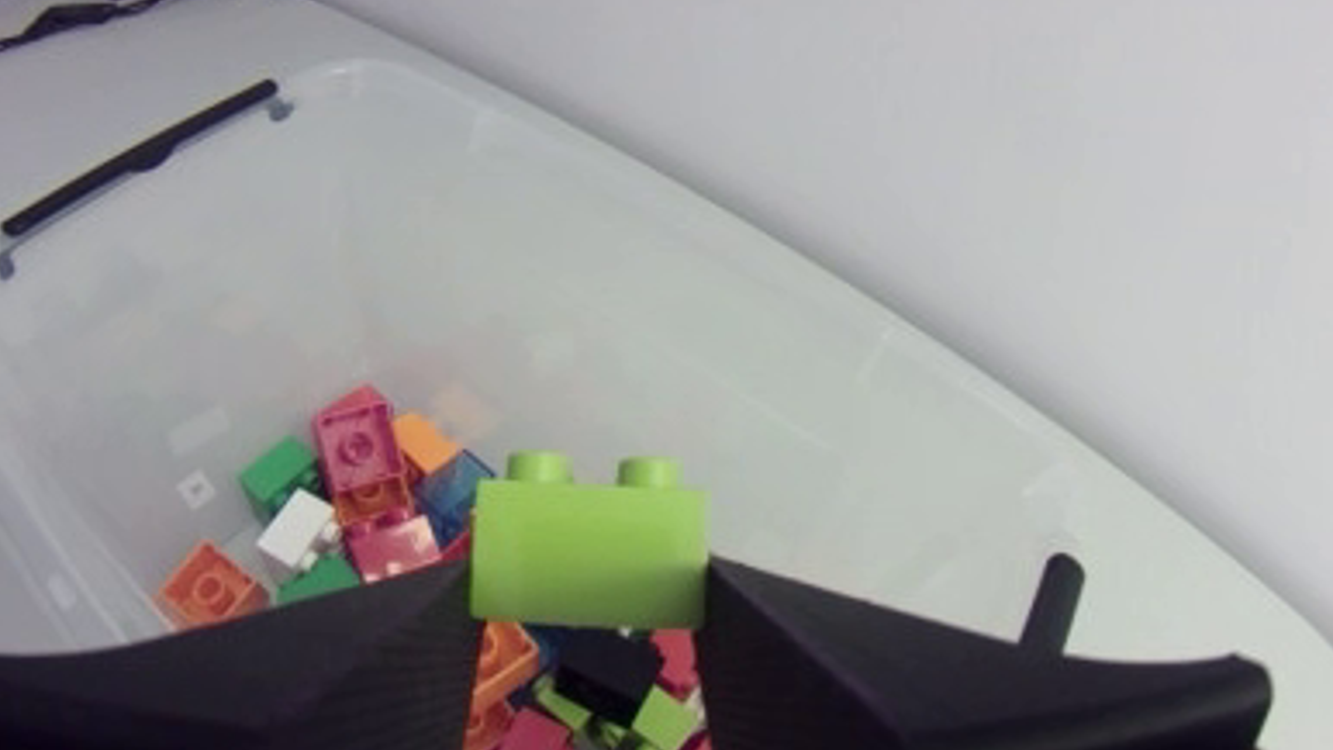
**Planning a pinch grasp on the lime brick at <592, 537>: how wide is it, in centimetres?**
2.0 cm.

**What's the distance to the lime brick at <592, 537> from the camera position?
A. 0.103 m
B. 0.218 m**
A.

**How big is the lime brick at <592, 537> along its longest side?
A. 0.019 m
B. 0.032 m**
B.

